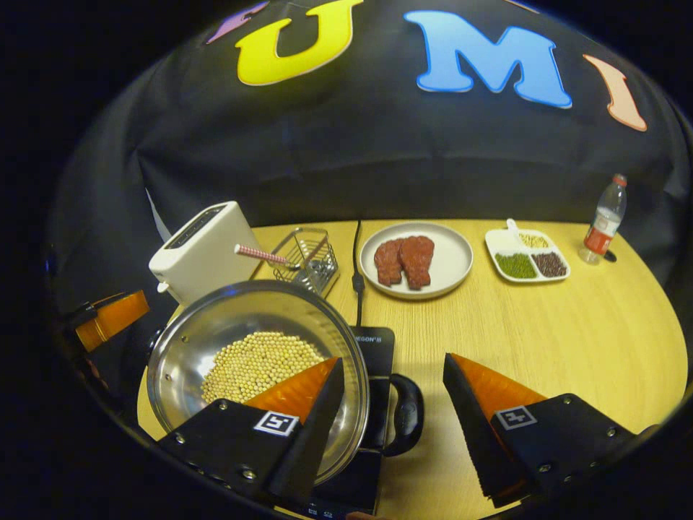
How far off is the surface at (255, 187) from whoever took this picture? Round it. Close to 53 centimetres.
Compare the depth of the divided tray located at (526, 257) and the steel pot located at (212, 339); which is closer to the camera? It's the steel pot.
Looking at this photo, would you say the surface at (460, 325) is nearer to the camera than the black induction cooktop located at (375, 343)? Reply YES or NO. NO
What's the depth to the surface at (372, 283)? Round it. Looks like 37 centimetres.
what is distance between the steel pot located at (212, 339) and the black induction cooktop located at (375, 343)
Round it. approx 21 centimetres
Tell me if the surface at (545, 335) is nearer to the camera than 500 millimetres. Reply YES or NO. YES
